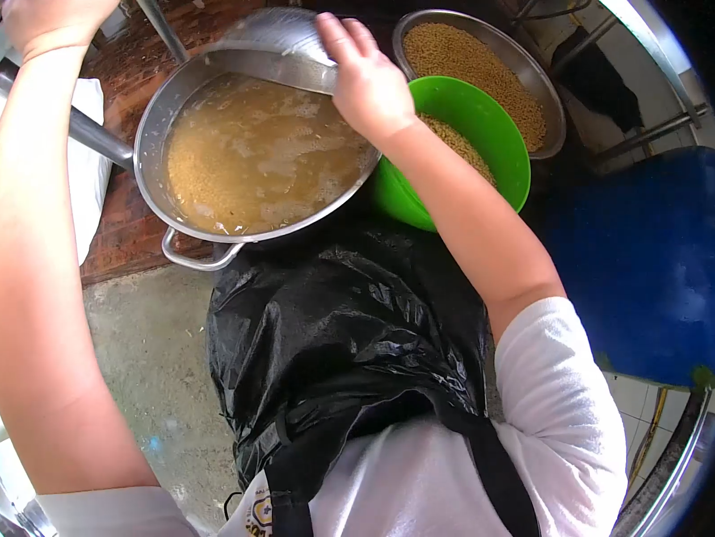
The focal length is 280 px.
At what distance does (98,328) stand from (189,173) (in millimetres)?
843

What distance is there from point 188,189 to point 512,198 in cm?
61.8

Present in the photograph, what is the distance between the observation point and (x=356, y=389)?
35.1cm

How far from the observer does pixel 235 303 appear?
477 millimetres

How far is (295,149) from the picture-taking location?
1.379ft

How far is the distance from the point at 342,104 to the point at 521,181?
1.199ft

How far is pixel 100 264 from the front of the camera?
57.5cm

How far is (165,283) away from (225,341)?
1.585ft

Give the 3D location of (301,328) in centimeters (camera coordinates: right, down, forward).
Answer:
(-8.2, 8.8, 39.4)

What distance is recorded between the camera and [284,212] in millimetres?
413

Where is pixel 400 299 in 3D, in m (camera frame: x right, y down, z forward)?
(0.072, 0.051, 0.459)

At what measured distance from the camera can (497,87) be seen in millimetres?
703

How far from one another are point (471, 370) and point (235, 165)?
54.5 cm

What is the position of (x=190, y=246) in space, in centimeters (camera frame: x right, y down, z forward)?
(-44.6, -6.3, 64.2)

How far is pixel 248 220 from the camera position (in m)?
0.411

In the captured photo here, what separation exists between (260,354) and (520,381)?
0.374 metres

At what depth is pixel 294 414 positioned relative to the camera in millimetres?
329

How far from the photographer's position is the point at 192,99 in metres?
0.399
